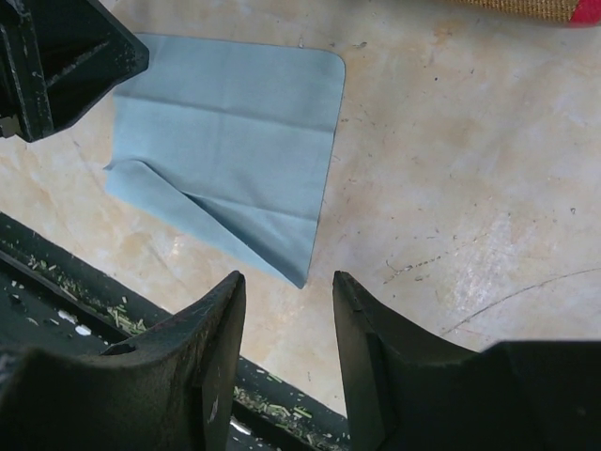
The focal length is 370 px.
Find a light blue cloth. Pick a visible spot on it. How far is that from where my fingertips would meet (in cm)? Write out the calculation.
Where the fingertips would meet: pixel (291, 278), depth ≈ 14.9 cm
Light blue cloth: pixel (226, 126), depth ≈ 20.8 cm
Ahead = object depth - fingertip depth = 20.8 - 14.9 = 5.9 cm
Right of the fingertips ≈ -3.8 cm
Down from the fingertips ≈ -7.8 cm
Total distance = sqrt(ahead^2 + right^2 + down^2) = sqrt(5.9^2 + (-3.8)^2 + (-7.8)^2) = 10.5 cm
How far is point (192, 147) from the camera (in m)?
0.21
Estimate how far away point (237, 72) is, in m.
0.20
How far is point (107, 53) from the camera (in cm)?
17.5
